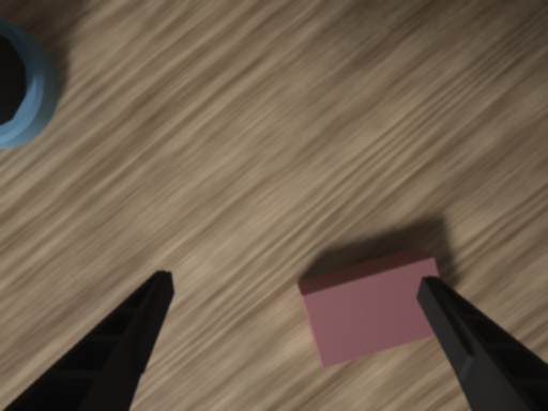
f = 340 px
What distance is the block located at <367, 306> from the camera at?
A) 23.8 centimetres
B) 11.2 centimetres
A)
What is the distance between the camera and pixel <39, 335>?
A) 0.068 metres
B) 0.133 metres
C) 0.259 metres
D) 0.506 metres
C)
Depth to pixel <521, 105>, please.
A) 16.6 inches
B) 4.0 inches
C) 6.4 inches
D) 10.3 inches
D)
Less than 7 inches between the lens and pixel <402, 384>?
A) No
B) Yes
A)
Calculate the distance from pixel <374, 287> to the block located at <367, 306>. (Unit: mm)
15 millimetres
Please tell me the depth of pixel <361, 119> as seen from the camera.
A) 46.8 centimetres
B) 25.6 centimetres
B)
